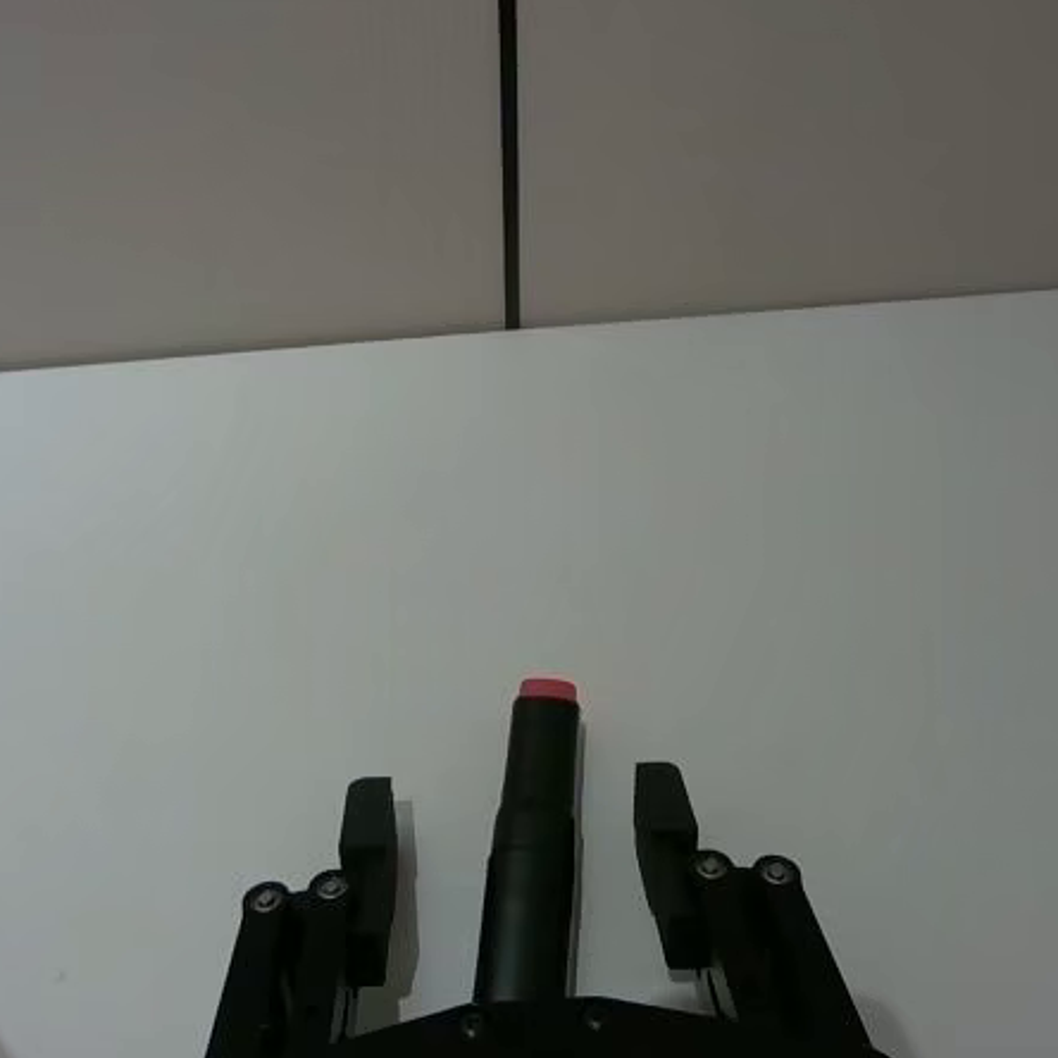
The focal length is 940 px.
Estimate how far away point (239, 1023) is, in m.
0.125
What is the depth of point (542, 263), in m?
0.270
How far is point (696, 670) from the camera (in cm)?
20.8
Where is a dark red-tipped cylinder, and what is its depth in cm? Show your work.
Position in the image: (537, 780)
Opposite edges: (492, 839), (580, 849)
Size in pixels = √((580 - 492)² + (849 - 839)²) = 89 px
Actual size ≈ 1.5 cm
Depth = focal length · actual size / size in pixels = 940 · 1.5 / 89 = 15.8 cm
